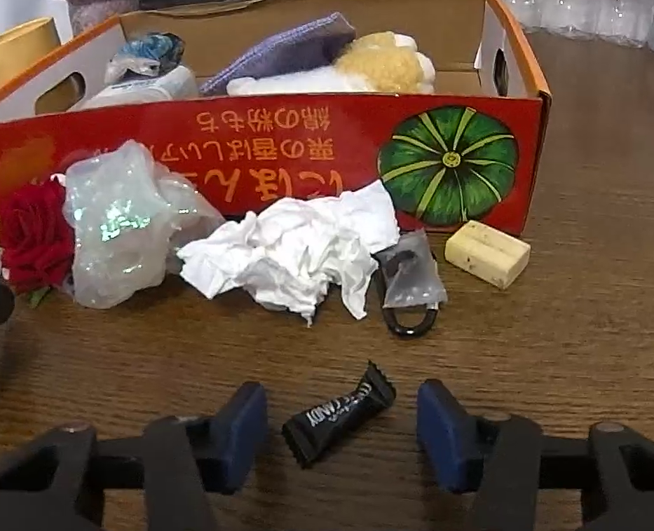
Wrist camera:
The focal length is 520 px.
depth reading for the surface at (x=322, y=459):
16 centimeters
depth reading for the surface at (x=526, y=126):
20 centimeters
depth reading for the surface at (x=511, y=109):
19 centimeters
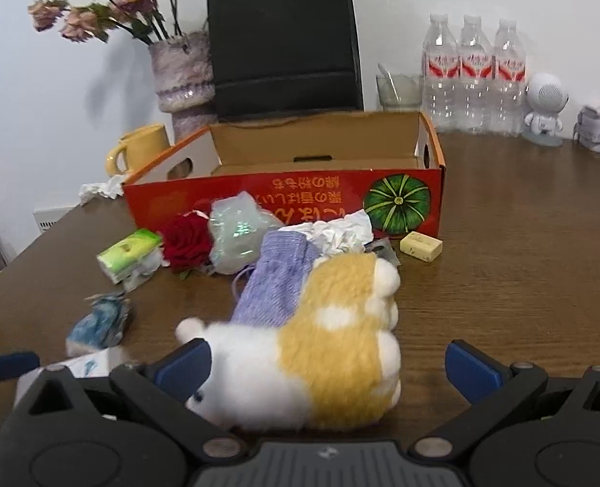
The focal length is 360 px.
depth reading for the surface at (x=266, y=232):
29 centimeters
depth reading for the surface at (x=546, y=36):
48 centimeters
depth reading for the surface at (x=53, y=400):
7 centimeters
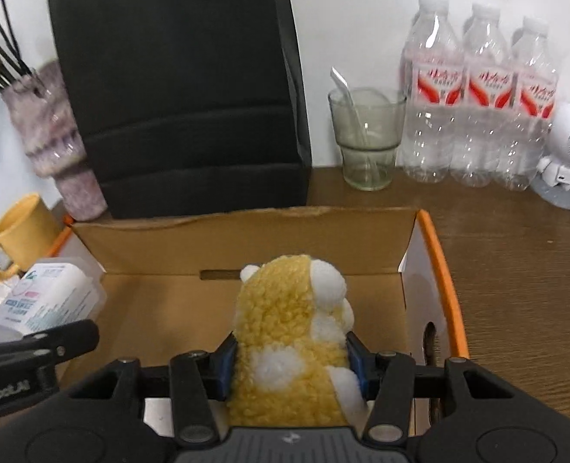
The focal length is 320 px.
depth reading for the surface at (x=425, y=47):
28 centimeters
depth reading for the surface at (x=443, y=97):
30 centimeters
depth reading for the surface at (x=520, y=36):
25 centimeters
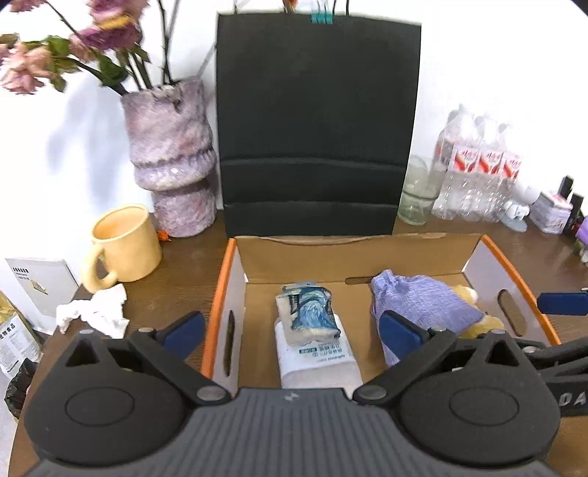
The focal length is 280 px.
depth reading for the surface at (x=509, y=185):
43 centimeters
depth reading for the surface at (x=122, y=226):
37 centimeters
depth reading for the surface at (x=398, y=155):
34 centimeters
